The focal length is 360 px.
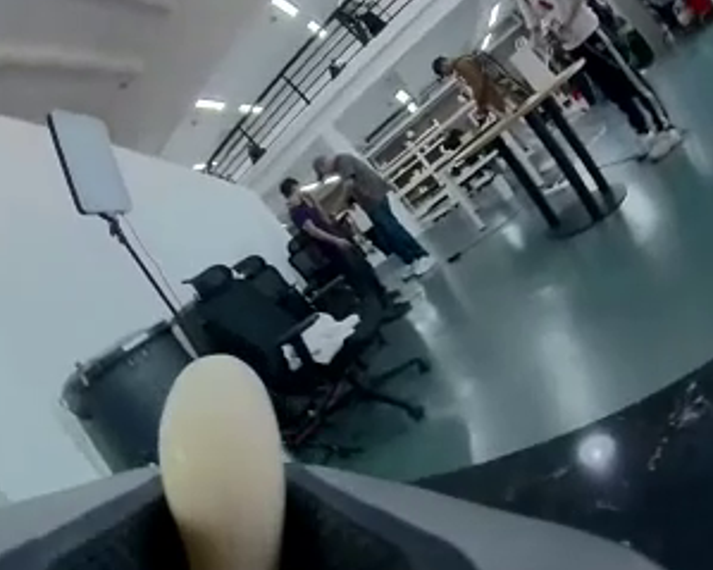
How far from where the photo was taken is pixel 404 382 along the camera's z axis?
209.3 cm

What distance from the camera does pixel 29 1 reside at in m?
2.854

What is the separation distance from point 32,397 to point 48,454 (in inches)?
8.24

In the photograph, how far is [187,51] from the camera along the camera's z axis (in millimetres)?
5400

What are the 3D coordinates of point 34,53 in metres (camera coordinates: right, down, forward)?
(-4.679, -3.832, 3.540)

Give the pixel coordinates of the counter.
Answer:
(707, 456)

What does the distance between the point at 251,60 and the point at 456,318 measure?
19.181 feet

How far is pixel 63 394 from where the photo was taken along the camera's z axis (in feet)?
3.745

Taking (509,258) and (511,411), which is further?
(509,258)

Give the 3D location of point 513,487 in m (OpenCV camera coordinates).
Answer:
(0.165, 0.193, 0.339)

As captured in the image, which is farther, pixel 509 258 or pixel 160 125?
pixel 160 125

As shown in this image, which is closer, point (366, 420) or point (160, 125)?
point (366, 420)

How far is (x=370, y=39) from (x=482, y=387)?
5.546 metres

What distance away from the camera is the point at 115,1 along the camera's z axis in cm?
402.0

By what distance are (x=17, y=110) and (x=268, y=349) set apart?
6.659 metres

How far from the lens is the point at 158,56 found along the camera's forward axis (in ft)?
17.871

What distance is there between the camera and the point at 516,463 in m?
0.365

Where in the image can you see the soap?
[218, 502]

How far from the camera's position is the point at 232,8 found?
16.367ft
